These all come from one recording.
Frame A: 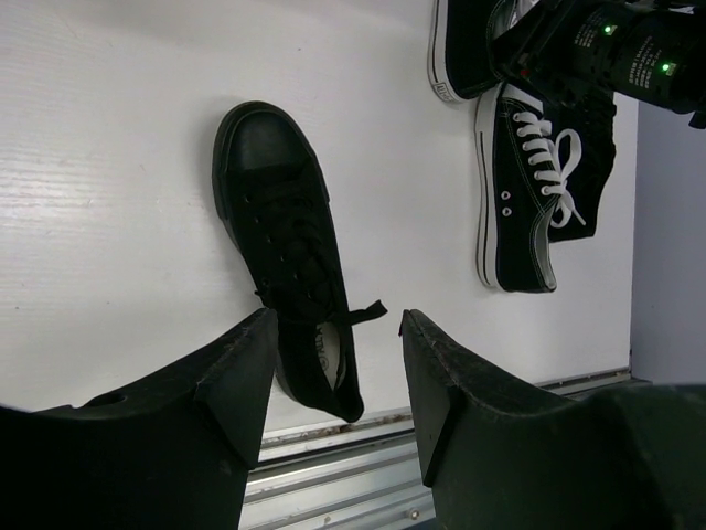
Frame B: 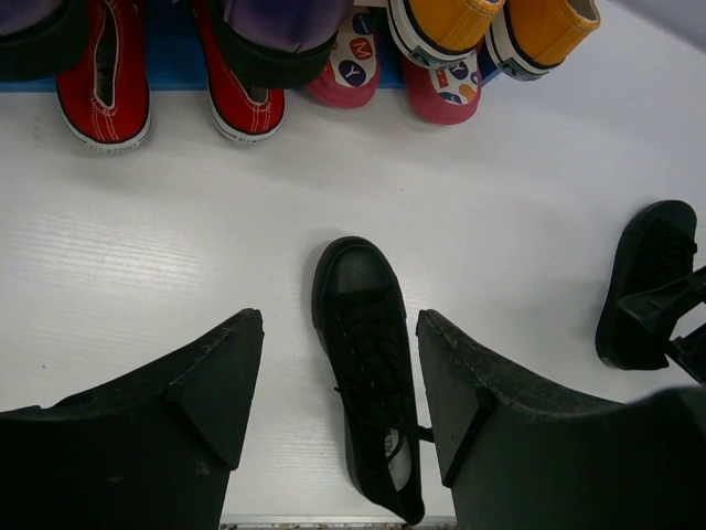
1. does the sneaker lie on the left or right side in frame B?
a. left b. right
a
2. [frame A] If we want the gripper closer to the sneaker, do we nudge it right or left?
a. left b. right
b
